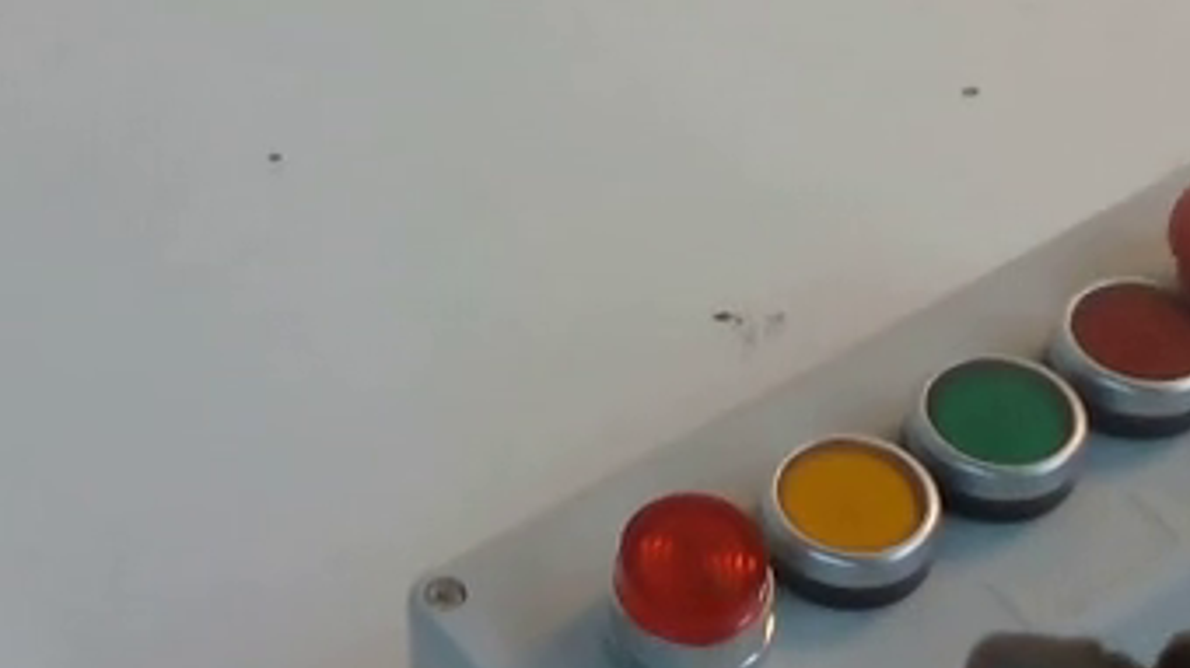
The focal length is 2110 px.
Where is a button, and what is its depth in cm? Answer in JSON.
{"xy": [855, 512], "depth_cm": 35.1}
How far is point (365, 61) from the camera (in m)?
0.570
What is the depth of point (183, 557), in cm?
46.0
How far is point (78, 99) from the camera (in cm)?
57.1
